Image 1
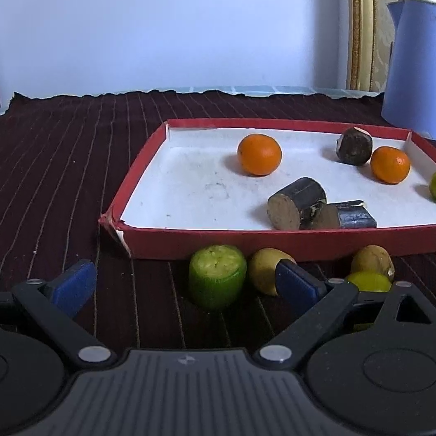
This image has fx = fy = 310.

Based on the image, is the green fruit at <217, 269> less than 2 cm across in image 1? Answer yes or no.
No.
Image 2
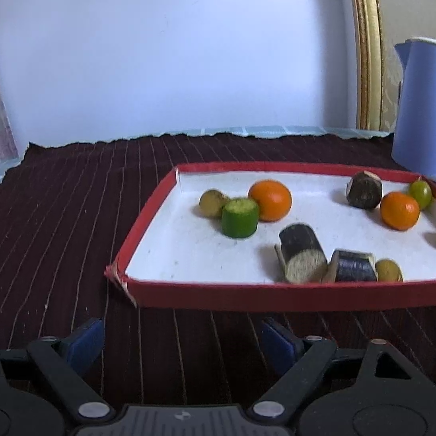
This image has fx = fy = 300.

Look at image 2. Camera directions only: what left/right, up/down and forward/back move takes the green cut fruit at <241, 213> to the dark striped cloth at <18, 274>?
20.9 cm to the left, then 5.5 cm down, then 0.7 cm forward.
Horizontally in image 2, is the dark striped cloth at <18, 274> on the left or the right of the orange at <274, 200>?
Left.
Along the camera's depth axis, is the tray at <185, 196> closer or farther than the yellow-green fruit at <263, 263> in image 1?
Farther.
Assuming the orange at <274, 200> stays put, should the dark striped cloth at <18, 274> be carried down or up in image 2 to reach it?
Up.
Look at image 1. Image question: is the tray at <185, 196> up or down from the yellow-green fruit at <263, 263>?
Up.
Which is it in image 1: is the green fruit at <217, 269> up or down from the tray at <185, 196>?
Down.
